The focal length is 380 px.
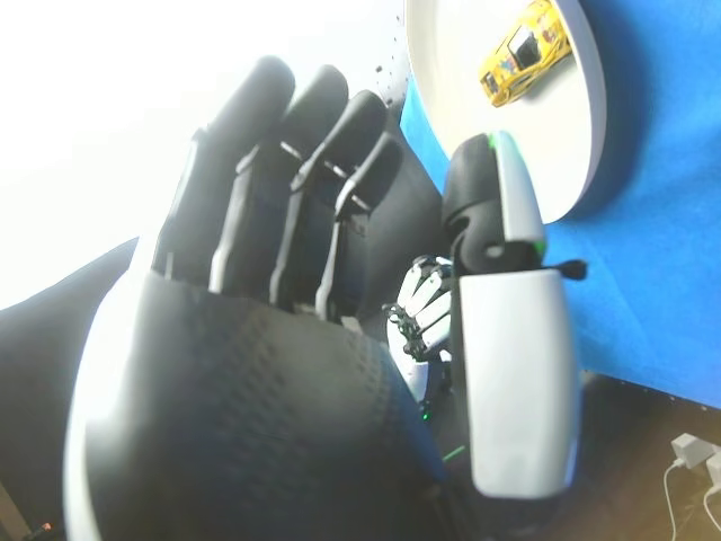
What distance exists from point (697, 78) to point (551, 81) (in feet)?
0.291

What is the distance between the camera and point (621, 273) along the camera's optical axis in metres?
0.295

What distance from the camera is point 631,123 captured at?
21.1cm

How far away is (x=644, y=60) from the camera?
18.5 centimetres

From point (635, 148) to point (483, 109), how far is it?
0.465 feet

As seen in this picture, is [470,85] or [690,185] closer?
[690,185]

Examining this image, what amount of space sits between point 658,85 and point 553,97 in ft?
0.231

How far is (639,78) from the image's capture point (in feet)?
0.631

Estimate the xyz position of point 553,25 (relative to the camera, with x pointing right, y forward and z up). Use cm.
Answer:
(9.8, 19.7, 14.7)

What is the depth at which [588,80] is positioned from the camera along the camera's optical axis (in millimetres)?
189

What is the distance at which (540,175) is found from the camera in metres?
0.293

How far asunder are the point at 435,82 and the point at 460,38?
0.044 metres

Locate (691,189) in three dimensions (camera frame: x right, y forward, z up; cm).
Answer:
(17.9, 20.4, 6.0)

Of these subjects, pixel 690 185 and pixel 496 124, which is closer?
pixel 690 185

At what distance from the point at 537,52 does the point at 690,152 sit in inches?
3.90

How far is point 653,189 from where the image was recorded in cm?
22.4

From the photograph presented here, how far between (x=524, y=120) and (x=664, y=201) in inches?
4.59

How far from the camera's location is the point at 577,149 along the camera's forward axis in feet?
0.804

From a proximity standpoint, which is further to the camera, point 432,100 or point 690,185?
point 432,100

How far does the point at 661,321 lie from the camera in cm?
28.7

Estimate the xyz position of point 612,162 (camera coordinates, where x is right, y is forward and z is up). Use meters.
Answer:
(0.155, 0.238, 0.087)
